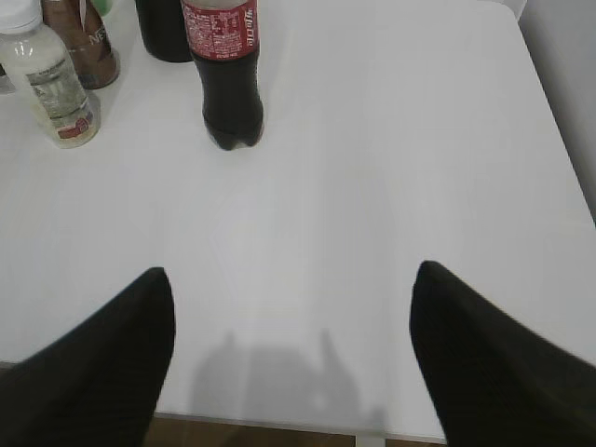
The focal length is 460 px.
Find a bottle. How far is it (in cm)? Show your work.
Position in the image: (35, 60)
Edge pixels: (16, 86), (69, 56)
Apparent span = √((69 − 16)² + (86 − 56)²) = 61 px
True span ≈ 5.0 cm
Distance from the camera = focal length × true span / apparent span = 460 × 5.0 / 61 = 37.7 cm
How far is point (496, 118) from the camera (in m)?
0.488
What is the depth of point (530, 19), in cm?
60.6
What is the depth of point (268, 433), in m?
0.318
